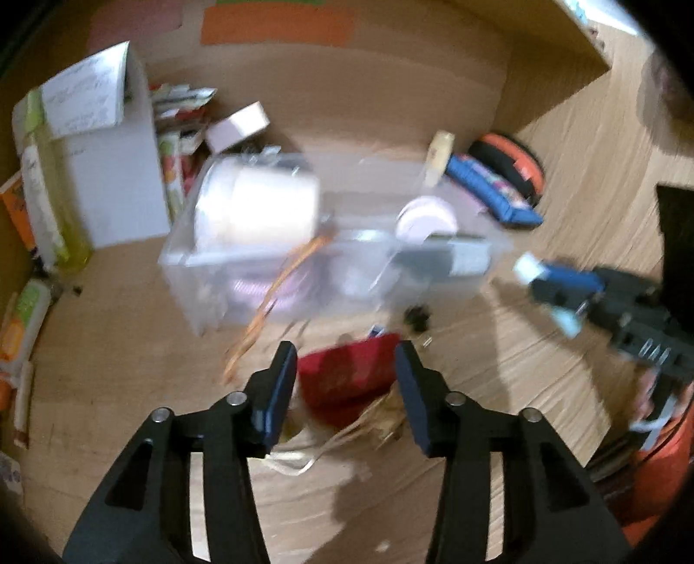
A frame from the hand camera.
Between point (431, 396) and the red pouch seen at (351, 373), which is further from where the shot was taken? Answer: the red pouch seen at (351, 373)
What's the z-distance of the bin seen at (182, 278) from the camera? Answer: roughly 13.1 cm
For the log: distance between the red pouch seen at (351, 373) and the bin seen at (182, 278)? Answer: roughly 11.4 cm
